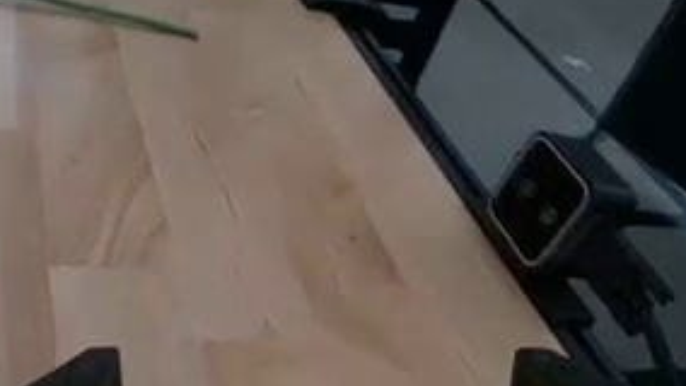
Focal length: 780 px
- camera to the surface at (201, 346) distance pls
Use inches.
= 9.9
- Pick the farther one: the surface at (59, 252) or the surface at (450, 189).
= surface at (450, 189)
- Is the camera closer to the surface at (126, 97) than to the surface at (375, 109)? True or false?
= true
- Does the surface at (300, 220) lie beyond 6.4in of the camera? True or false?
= true
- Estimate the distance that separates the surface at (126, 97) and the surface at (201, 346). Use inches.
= 5.9
